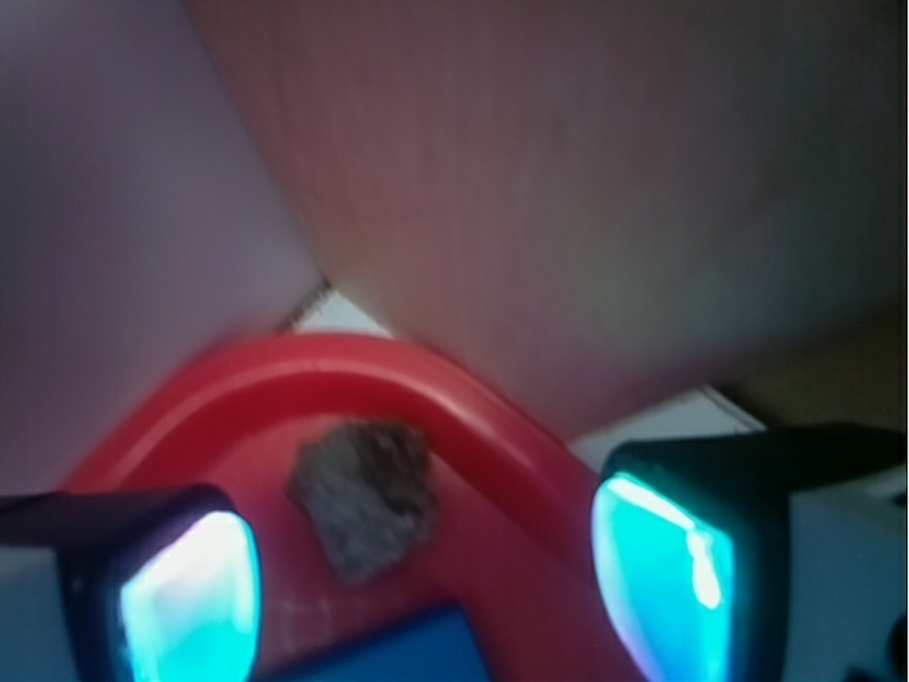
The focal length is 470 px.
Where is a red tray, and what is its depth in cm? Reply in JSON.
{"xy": [229, 422], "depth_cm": 11.2}
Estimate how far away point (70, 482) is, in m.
0.10
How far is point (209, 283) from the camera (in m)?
0.10
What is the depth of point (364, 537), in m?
0.08
